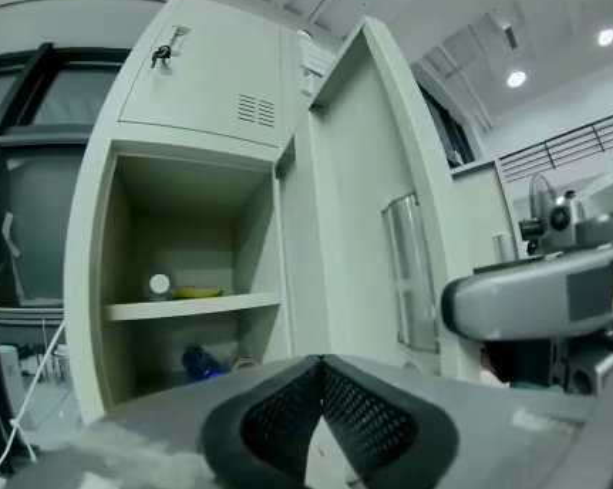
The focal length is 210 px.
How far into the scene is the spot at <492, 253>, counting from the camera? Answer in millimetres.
around 331 mm
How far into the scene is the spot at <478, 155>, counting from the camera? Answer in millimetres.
around 4164 mm
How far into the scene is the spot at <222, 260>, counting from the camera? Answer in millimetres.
around 637 mm
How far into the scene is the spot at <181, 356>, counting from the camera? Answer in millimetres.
around 520 mm
